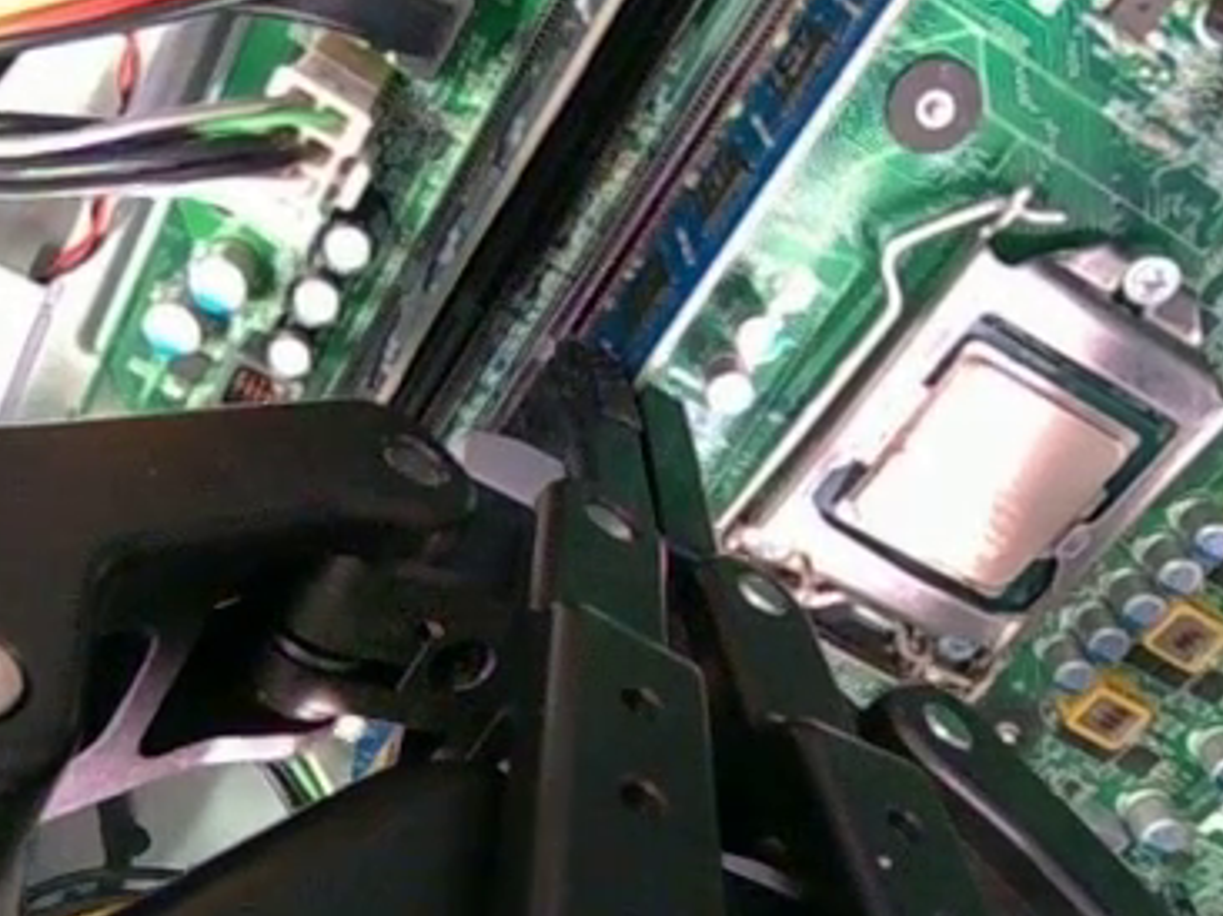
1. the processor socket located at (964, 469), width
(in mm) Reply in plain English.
Probably around 61 millimetres.
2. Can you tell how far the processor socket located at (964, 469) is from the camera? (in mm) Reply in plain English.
189 millimetres, roughly.
